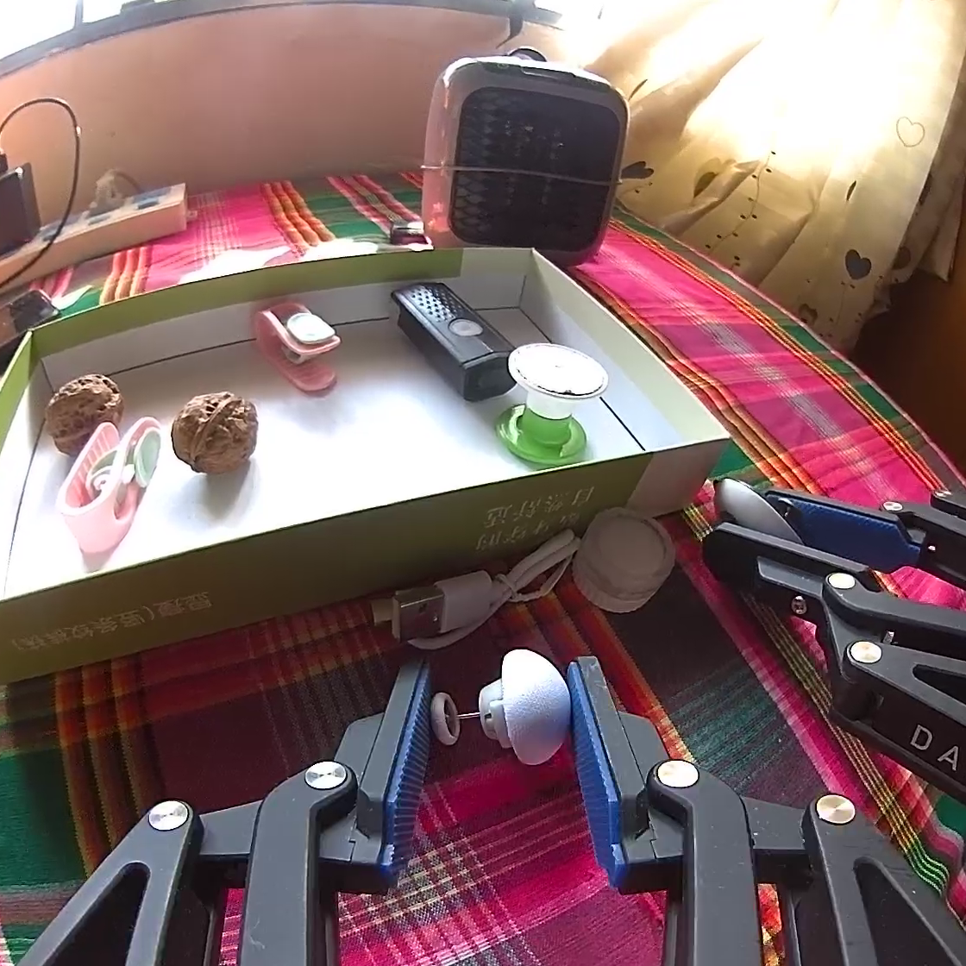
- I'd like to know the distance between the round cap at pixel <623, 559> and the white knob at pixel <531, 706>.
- approximately 0.059 m
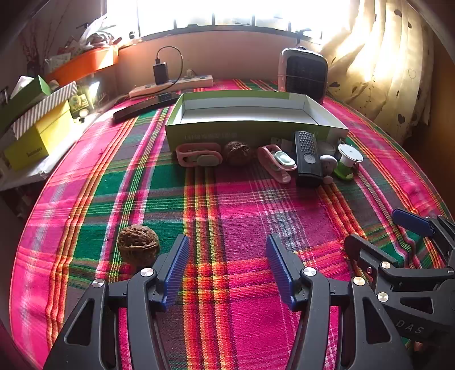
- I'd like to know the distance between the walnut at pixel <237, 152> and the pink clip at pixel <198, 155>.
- approximately 0.040 m
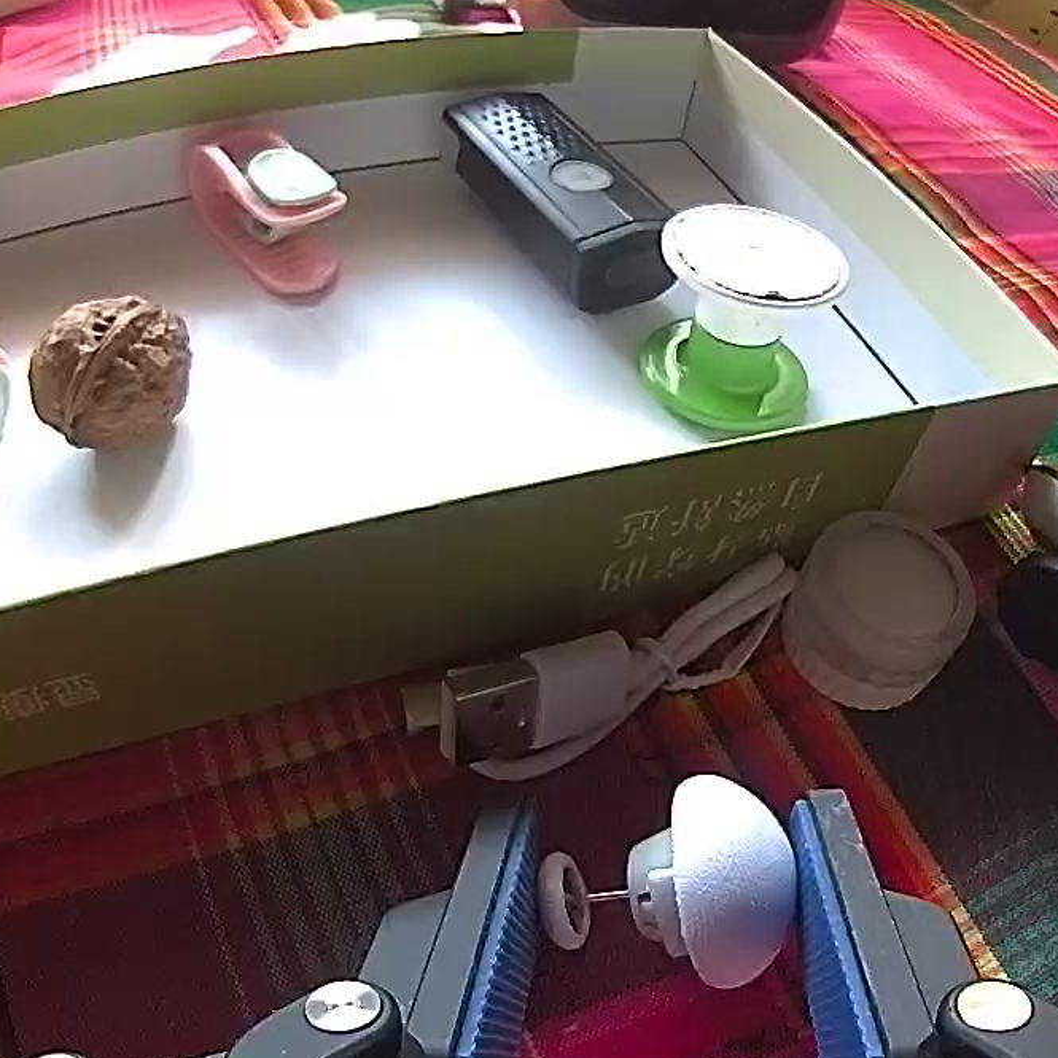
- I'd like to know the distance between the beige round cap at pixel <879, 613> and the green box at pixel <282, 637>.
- approximately 0.084 m
